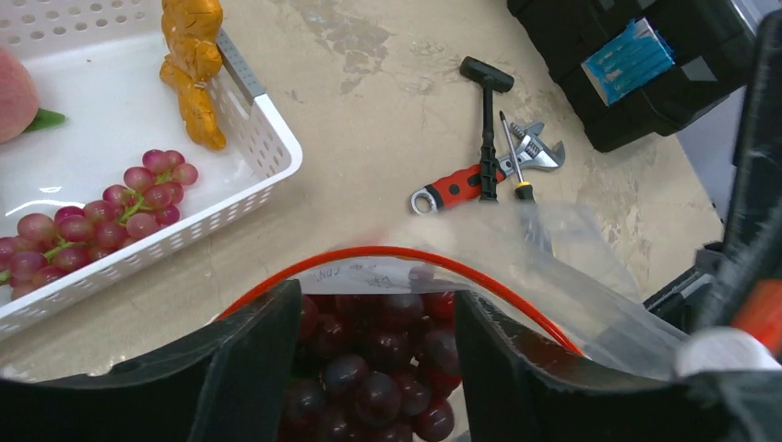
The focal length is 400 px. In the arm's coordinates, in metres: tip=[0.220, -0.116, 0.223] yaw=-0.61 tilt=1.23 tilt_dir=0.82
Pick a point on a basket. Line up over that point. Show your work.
Basket: pixel (88, 43)
Where the gripper would land: (287, 335)
Offset right in the picture ≈ -0.191 m
Offset up in the picture ≈ 0.226 m
Picture right, in the arm's axes = (cos(yaw), sin(yaw)) = (cos(-0.61), sin(-0.61)) = (0.820, -0.573)
Picture up, in the arm's axes = (-sin(yaw), cos(yaw)) = (0.573, 0.820)
Move = offset right × picture right + offset up × picture up = -0.191 × (0.820, -0.573) + 0.226 × (0.573, 0.820) = (-0.027, 0.295) m
Target = tip + move = (0.220, -0.116) + (-0.027, 0.295) = (0.193, 0.179) m
Distance to move = √((-0.027)² + 0.295²) = 0.296 m
Lined up before moving (within 0.02 m)? 0.296 ≥ 0.02, so no
